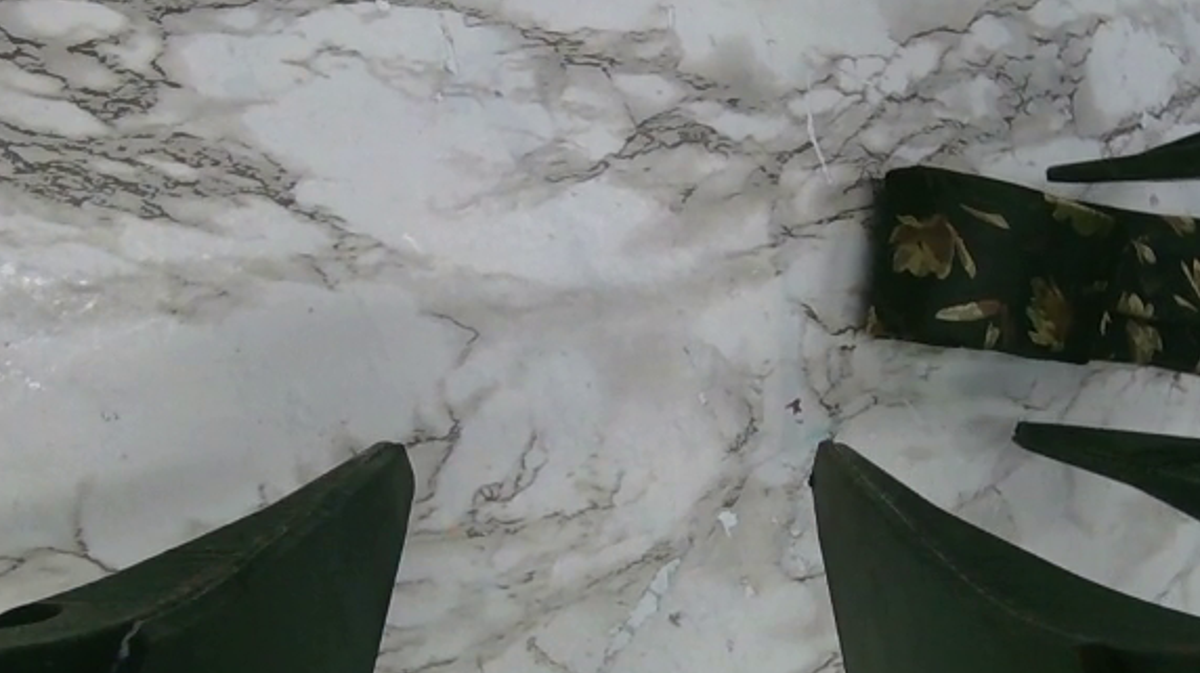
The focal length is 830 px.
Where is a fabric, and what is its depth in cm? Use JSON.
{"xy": [993, 265], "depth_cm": 30.0}
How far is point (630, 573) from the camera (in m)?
0.267
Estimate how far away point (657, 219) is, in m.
0.265
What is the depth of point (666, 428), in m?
0.270
